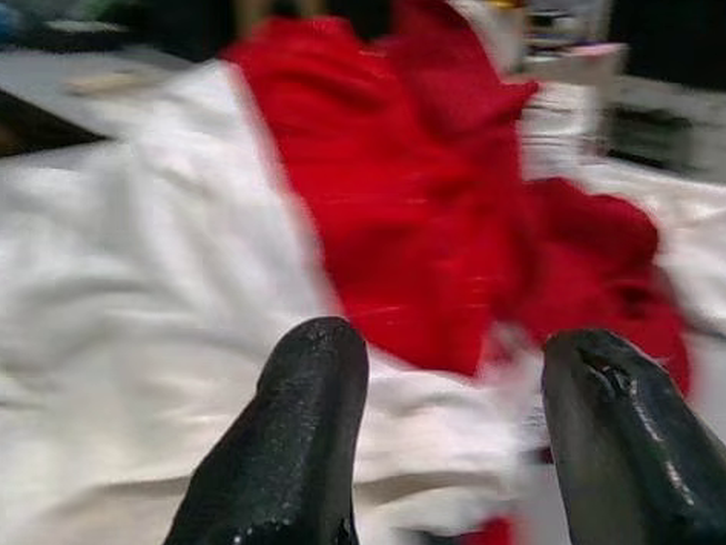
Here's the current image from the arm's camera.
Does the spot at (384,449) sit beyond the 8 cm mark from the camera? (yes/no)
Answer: yes
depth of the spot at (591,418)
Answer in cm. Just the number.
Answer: 7.5
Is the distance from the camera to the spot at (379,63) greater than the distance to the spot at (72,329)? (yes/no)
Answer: yes
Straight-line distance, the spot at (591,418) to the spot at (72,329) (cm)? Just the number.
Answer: 26.1
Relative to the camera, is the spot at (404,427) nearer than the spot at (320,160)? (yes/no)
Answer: yes
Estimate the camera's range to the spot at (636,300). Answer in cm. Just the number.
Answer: 32.0
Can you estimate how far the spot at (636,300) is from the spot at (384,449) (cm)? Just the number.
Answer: 18.5
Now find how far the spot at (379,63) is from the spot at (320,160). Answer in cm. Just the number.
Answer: 11.9
